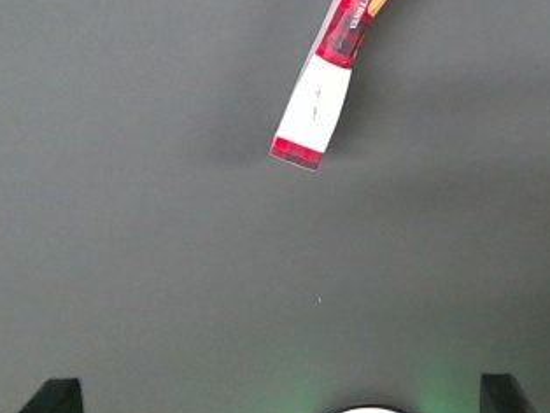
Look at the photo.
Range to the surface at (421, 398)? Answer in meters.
About 0.755 meters from the camera.
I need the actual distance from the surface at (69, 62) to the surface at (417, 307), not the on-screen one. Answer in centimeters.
The distance is about 41.7 centimeters.
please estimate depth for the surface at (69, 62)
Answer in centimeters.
That's 62.2 centimeters.
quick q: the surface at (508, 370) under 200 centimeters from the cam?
yes
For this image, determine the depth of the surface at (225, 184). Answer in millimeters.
The camera is 661 millimeters from the surface at (225, 184).
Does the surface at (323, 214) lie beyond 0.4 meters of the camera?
yes
